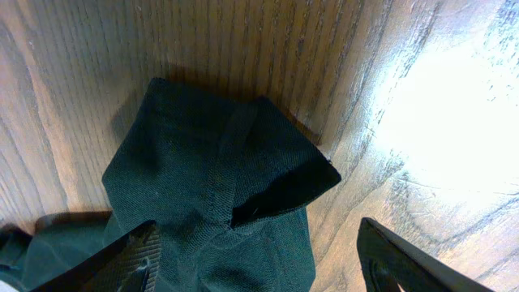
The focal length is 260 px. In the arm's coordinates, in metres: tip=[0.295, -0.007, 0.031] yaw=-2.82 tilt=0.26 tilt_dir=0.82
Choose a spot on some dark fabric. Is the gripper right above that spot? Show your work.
Dark fabric: pixel (216, 171)
Going straight down, the gripper lands at: (263, 218)
Offset right in the picture ≈ -0.020 m
Offset up in the picture ≈ 0.016 m
Picture right, in the arm's axes = (cos(yaw), sin(yaw)) = (cos(-2.82), sin(-2.82)) = (-0.949, -0.316)
Picture up, in the arm's axes = (-sin(yaw), cos(yaw)) = (0.316, -0.949)
Move = offset right * picture right + offset up * picture up = -0.020 * (-0.949, -0.316) + 0.016 * (0.316, -0.949) = (0.024, -0.009) m
New position = tip + move = (0.295, -0.007) + (0.024, -0.009) = (0.319, -0.016) m
Length of the move = sqrt(0.024^2 + (-0.009)^2) = 0.026 m
Lined up (within 0.02 m)? 0.026 >= 0.02, so no
